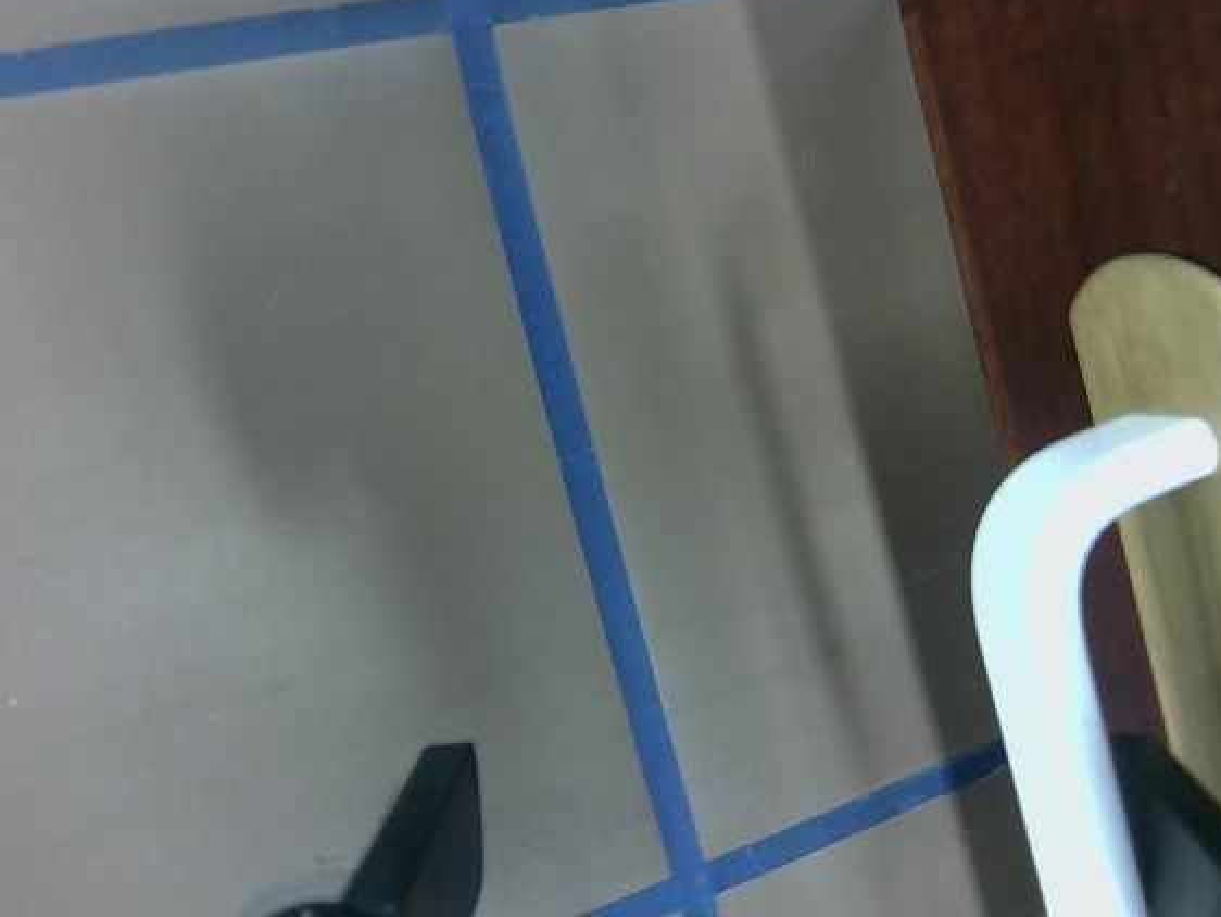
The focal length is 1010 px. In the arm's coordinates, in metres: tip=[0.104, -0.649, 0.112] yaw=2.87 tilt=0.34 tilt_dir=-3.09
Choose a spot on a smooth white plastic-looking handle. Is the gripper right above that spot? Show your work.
Smooth white plastic-looking handle: pixel (1046, 516)
Where the gripper would land: (615, 615)
Offset right in the picture ≈ 0.027 m
Offset up in the picture ≈ 0.041 m
Picture right, in the arm's axes = (cos(yaw), sin(yaw)) = (cos(2.87), sin(2.87)) = (-0.963, 0.268)
Picture up, in the arm's axes = (-sin(yaw), cos(yaw)) = (-0.268, -0.963)
Move = offset right × picture right + offset up × picture up = 0.027 × (-0.963, 0.268) + 0.041 × (-0.268, -0.963) = (-0.037, -0.032) m
Goal = tip + move = (0.104, -0.649) + (-0.037, -0.032) = (0.067, -0.681) m
Length of the move = √((-0.037)² + (-0.032)²) = 0.049 m
Lined up (within 0.02 m)? 0.049 ≥ 0.02, so no
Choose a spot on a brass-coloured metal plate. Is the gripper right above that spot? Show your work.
Brass-coloured metal plate: pixel (1165, 335)
Where the gripper would land: (615, 615)
Offset right in the picture ≈ 0.053 m
Offset up in the picture ≈ 0.066 m
Picture right, in the arm's axes = (cos(yaw), sin(yaw)) = (cos(2.87), sin(2.87)) = (-0.963, 0.268)
Picture up, in the arm's axes = (-sin(yaw), cos(yaw)) = (-0.268, -0.963)
Move = offset right × picture right + offset up × picture up = 0.053 × (-0.963, 0.268) + 0.066 × (-0.268, -0.963) = (-0.069, -0.049) m
Goal = tip + move = (0.104, -0.649) + (-0.069, -0.049) = (0.035, -0.698) m
Length of the move = √((-0.069)² + (-0.049)²) = 0.085 m
Lined up (within 0.02 m)? 0.085 ≥ 0.02, so no
